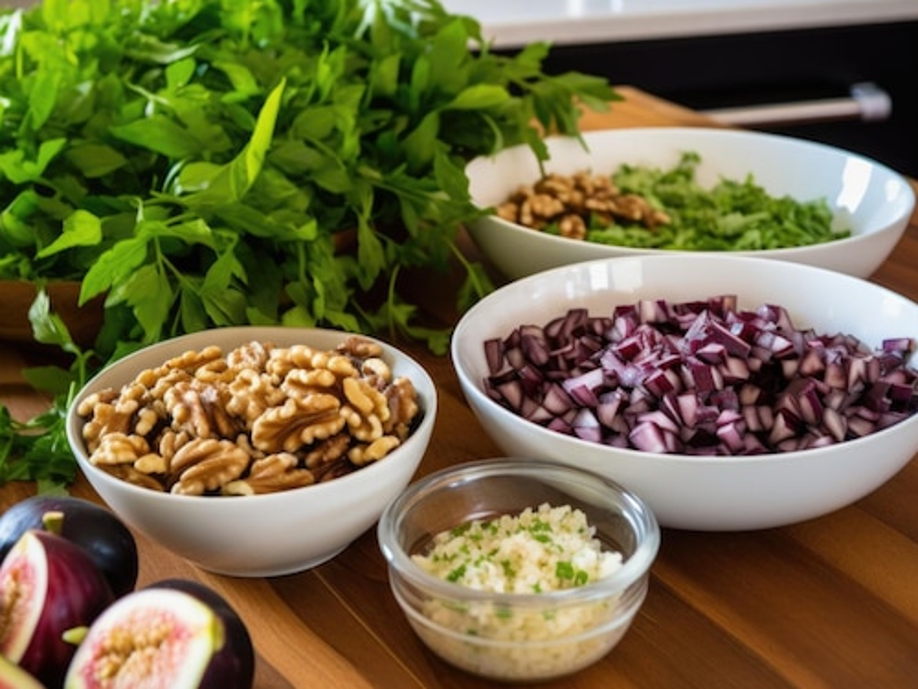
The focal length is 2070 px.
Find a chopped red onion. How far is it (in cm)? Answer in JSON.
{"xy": [702, 381], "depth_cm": 82.7}
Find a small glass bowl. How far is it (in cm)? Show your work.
Location: (516, 616)
Edges: (384, 553), (645, 587)
Span in the image = sqrt((645 - 384)^2 + (587 - 553)^2) = 263 px
Actual span: about 9.4 cm
Distance = focal length * actual span / span in the image = 2070 * 9.4 / 263 = 74.0 cm
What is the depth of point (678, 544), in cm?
81.9
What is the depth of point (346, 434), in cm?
79.2
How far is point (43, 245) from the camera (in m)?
0.92
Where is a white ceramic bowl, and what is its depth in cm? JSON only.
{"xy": [720, 474], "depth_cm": 78.0}
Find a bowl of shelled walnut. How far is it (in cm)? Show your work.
Location: (685, 201)
Edges: (472, 197), (913, 201)
Span in the image = sqrt((913 - 472)^2 + (201 - 197)^2) = 441 px
Actual span: about 23.0 cm
Distance = focal length * actual span / span in the image = 2070 * 23.0 / 441 = 108.0 cm
